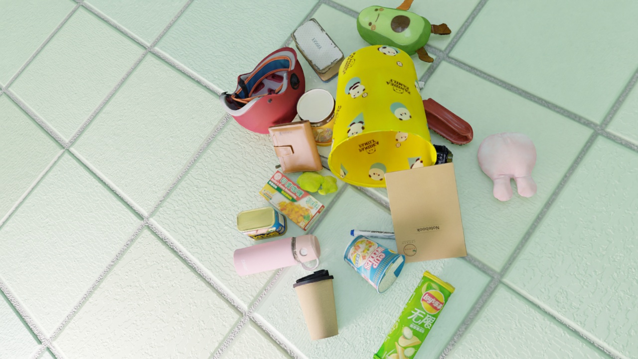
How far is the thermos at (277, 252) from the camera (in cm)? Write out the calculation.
Opposite edges: (233, 263), (319, 245)
Actual span across the line of sight ~ 20.7 cm
Span in pixels = sqrt((319 - 233)**2 + (263 - 245)**2) = 88 px
Focal length ~ 460 px
Distance = focal length * actual span / span in pixels = 460 * 20.7 / 88 = 108.2 cm
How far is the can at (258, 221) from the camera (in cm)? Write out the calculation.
Opposite edges: (237, 228), (286, 219)
Actual span across the line of sight ~ 12.0 cm
Span in pixels = sqrt((286 - 237)**2 + (228 - 219)**2) = 50 px
Distance = focal length * actual span / span in pixels = 460 * 12.0 / 50 = 110.4 cm
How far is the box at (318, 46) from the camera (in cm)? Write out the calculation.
Opposite edges: (300, 25), (337, 74)
Actual span across the line of sight ~ 16.5 cm
Span in pixels = sqrt((337 - 300)**2 + (74 - 25)**2) = 61 px
Distance = focal length * actual span / span in pixels = 460 * 16.5 / 61 = 124.4 cm
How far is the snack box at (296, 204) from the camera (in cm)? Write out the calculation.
Opposite edges: (268, 181), (315, 218)
Actual span across the line of sight ~ 14.8 cm
Span in pixels = sqrt((315 - 268)**2 + (218 - 181)**2) = 60 px
Distance = focal length * actual span / span in pixels = 460 * 14.8 / 60 = 113.5 cm
